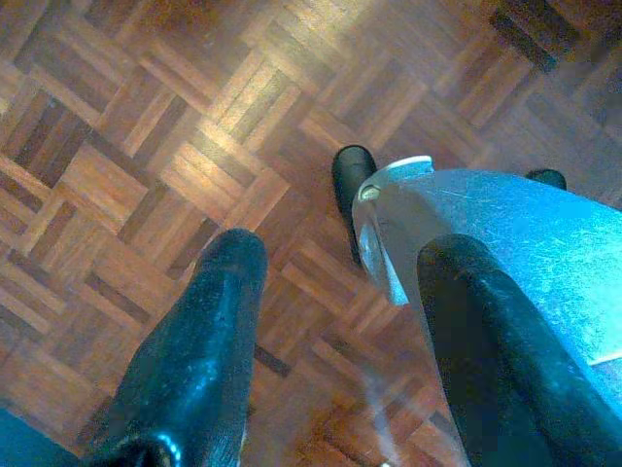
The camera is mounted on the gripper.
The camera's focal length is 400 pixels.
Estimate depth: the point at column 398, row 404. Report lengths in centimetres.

about 70.0 cm

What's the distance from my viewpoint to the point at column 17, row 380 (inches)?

about 27.5 in

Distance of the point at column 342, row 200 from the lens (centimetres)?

about 61.2 cm

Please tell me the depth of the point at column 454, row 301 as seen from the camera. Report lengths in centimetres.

about 8.1 cm

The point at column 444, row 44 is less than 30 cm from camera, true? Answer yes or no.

no

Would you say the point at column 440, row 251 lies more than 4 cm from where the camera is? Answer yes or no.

yes

